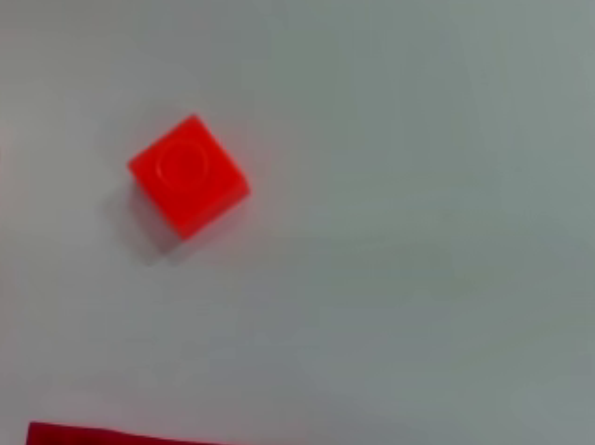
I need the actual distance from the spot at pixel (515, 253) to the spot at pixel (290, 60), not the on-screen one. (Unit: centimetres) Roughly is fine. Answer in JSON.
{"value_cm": 6}
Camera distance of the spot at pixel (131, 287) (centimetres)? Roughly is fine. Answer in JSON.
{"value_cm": 21}
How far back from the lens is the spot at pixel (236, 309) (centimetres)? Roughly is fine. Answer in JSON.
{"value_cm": 20}
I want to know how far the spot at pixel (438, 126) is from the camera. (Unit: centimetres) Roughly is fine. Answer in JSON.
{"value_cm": 21}
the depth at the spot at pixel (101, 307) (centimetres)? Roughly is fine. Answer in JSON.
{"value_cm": 21}
